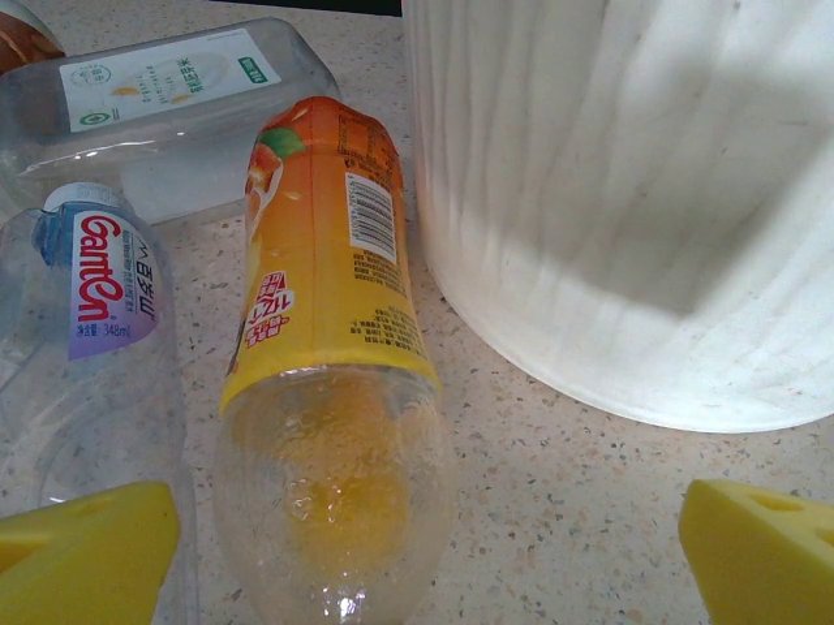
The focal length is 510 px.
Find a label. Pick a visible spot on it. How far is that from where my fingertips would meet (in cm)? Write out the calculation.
Where the fingertips would meet: at (426, 507), depth ≈ 9.3 cm
Label: at (158, 78), depth ≈ 22.7 cm
Forward = object depth − fingertip depth = 22.7 − 9.3 = 13.4 cm
Right of the fingertips ≈ -11.8 cm
Down from the fingertips ≈ -14.2 cm
Straight-line distance = √(forward² + right² + down²) = √(13.4² + (-11.8)² + (-14.2)²) = 22.8 cm
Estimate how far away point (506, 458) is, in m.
0.174
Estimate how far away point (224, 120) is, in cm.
21.9
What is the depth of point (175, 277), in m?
0.223
